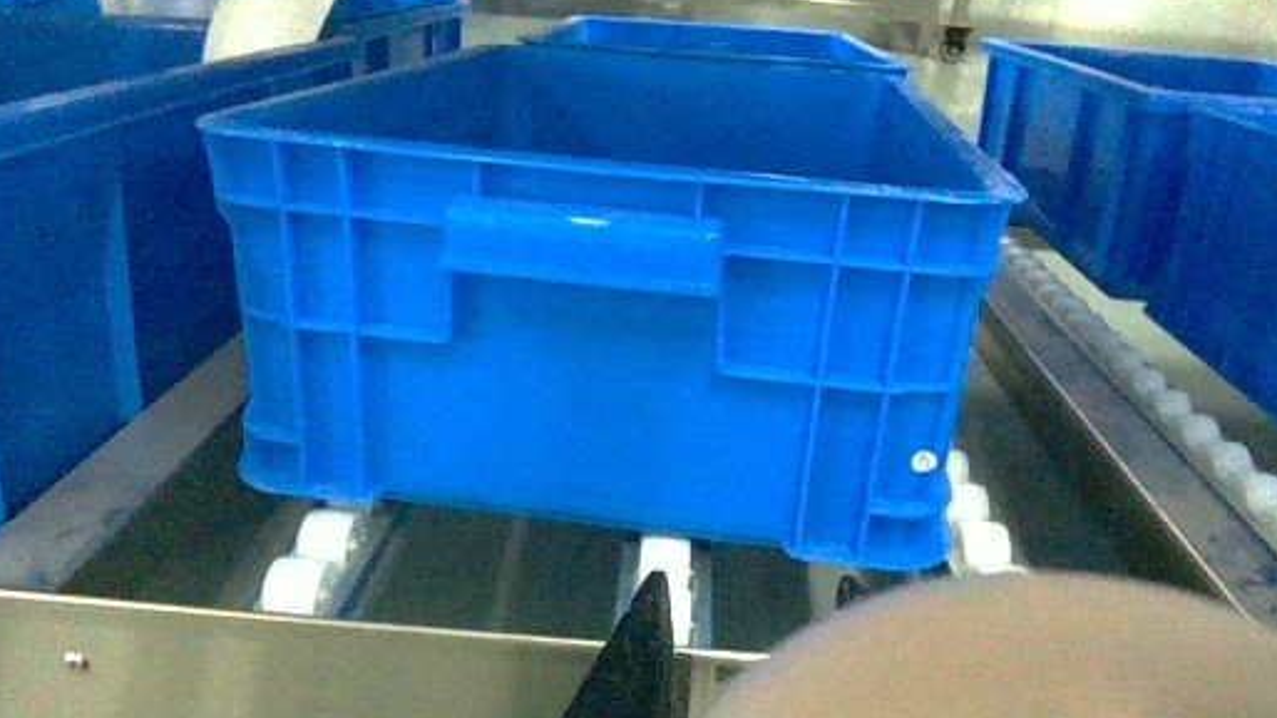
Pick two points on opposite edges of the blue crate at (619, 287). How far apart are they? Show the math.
Actual size: about 29.3 cm
Edges: (235, 239), (969, 331)
Size in pixels = sqrt((969 - 235)^2 + (331 - 239)^2) = 740 px
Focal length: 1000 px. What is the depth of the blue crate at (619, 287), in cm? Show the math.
Distance from the camera = focal length * actual size / size in pixels = 1000 * 29.3 / 740 = 39.6 cm
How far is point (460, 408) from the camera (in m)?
0.42
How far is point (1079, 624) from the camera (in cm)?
7.6
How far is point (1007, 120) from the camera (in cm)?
111.2
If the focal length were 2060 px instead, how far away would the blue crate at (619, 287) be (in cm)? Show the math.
Distance from the camera = focal length * actual size / size in pixels = 2060 * 29.3 / 740 = 81.6 cm
